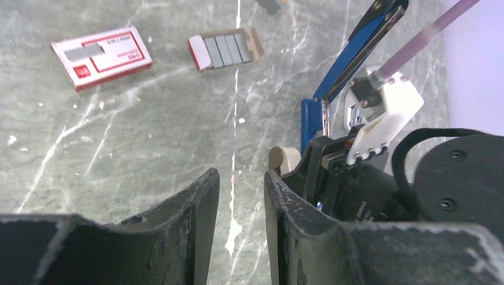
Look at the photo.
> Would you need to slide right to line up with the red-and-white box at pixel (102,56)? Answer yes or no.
No
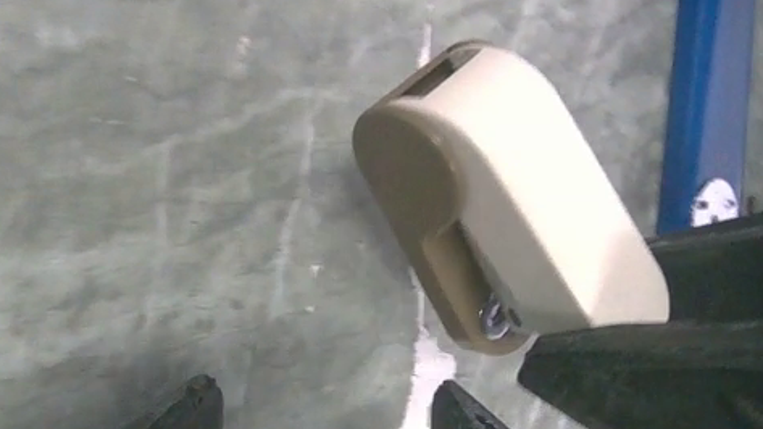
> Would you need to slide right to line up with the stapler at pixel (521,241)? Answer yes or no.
Yes
